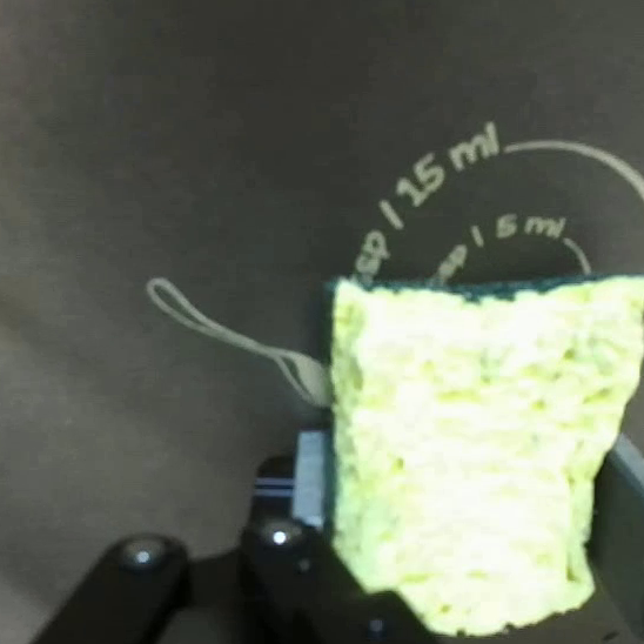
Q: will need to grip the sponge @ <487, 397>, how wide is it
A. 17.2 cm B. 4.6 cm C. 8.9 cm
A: B.
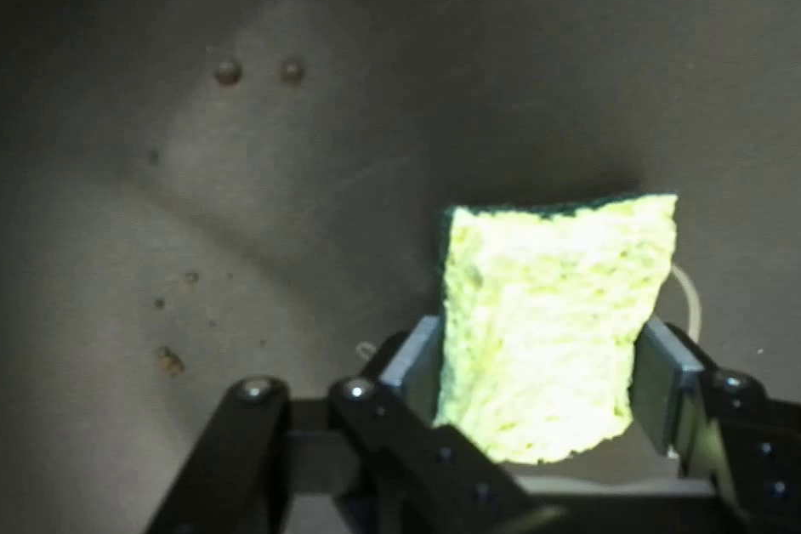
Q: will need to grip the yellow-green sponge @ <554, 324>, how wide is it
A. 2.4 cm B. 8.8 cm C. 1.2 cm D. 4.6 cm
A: D.
